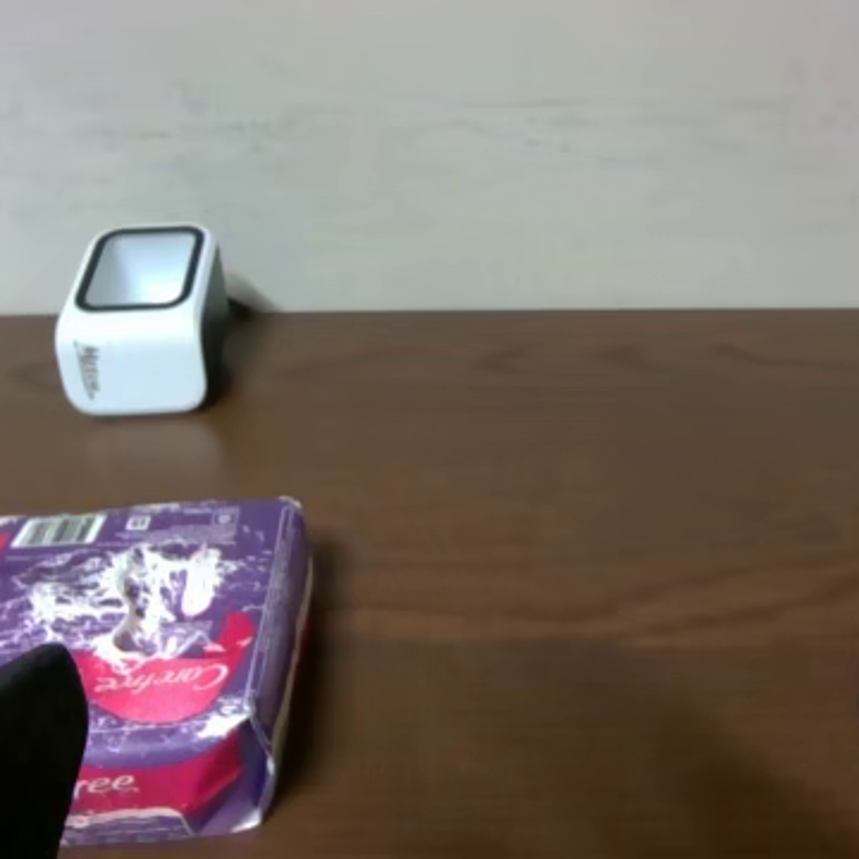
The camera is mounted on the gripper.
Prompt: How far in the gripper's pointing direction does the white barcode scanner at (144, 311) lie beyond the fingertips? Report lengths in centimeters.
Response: 37.5 cm.

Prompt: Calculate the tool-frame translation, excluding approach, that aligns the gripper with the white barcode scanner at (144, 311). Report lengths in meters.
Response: Left: 0.190 m, down: 0.058 m.

